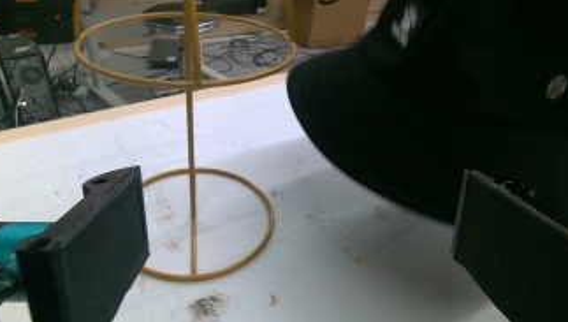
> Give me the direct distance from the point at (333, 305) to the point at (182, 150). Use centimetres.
26.7 cm
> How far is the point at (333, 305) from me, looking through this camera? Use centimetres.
31.1 cm
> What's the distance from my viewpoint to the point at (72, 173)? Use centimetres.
41.3 cm
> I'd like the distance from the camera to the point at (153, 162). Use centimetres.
44.5 cm
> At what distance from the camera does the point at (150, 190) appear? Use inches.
15.8 in
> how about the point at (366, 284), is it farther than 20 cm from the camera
Yep
